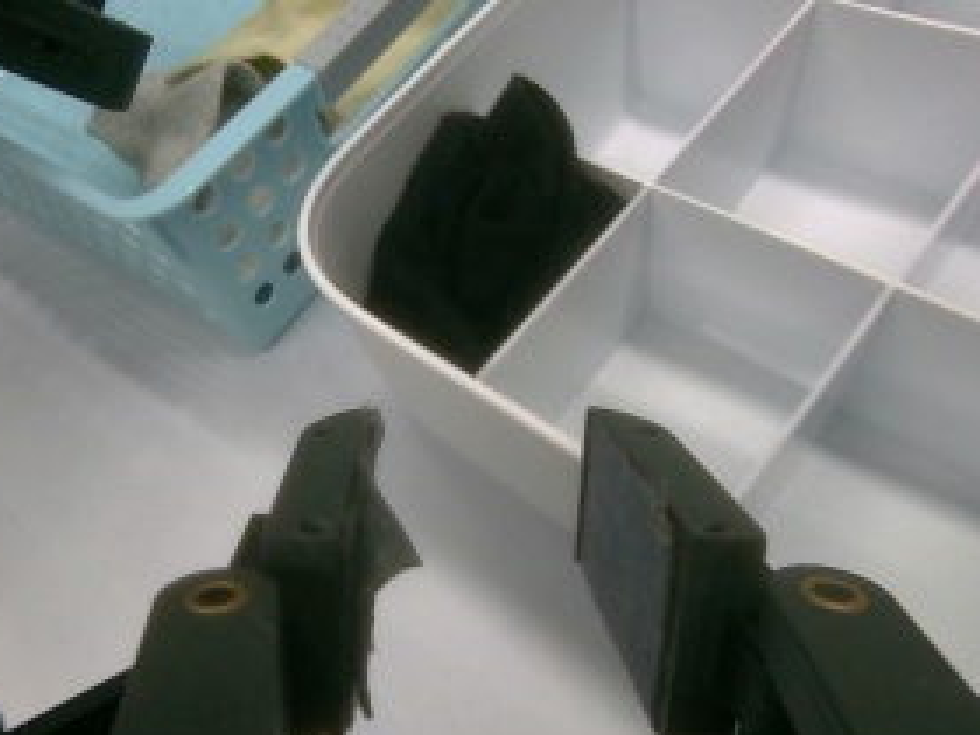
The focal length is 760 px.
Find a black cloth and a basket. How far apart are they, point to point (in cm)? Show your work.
Black cloth: at (505, 211), depth ≈ 19.0 cm
Basket: at (201, 232), depth ≈ 22.0 cm
Difference in the image plane ≈ 8.4 cm
Depth difference = 22.0 - 19.0 = 3.0 cm
Straight-line distance = sqrt(difference in the image plane^2 + depth difference^2) = sqrt(8.4^2 + 3.0^2) = 8.9 cm
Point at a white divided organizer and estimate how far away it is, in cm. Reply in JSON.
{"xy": [855, 299], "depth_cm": 18.3}
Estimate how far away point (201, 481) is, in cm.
25.8
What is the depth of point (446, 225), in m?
0.197
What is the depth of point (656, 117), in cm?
26.4
